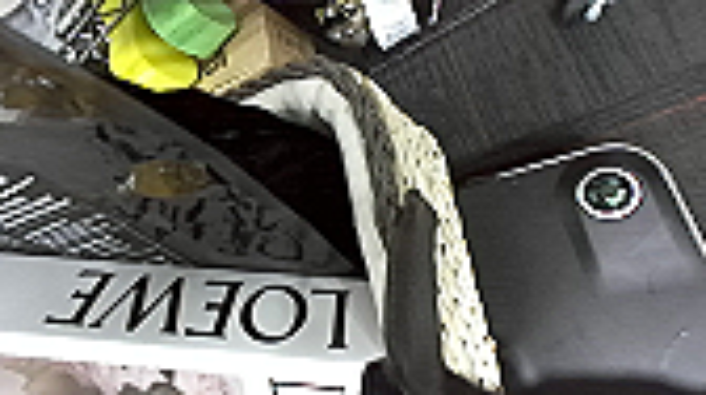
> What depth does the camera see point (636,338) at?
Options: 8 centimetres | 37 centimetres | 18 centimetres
37 centimetres
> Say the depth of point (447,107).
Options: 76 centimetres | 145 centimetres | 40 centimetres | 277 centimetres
76 centimetres
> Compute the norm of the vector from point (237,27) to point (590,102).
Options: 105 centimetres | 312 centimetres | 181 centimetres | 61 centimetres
61 centimetres
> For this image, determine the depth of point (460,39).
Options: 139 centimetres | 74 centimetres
74 centimetres
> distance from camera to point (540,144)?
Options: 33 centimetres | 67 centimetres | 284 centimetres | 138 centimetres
67 centimetres
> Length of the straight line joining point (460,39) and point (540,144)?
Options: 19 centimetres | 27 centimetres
27 centimetres
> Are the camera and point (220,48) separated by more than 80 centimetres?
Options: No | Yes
No
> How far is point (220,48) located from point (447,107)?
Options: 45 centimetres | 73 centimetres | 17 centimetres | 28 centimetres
45 centimetres
